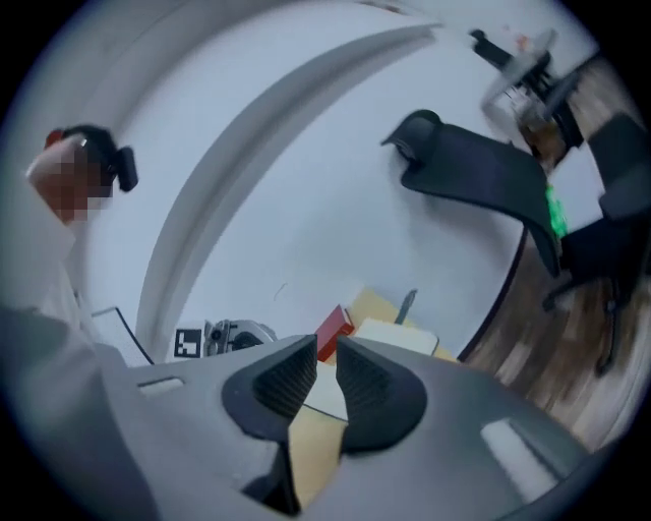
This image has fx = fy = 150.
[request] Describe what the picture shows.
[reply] A fisheye view from a gripper with two black fingers shows a white surface with a red item and pale yellow and white items on it, black office chairs on a wood-look floor to the right, and a person wearing a dark head-mounted device on the left.
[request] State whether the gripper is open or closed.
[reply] The gripper is open, with a gap between its two black fingers.
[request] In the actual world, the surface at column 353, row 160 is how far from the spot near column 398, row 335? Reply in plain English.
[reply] Approximately 0.605 metres.
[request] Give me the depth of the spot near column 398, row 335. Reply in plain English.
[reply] Somewhere near 0.232 metres.
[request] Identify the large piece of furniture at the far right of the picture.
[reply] It is a black office chair.
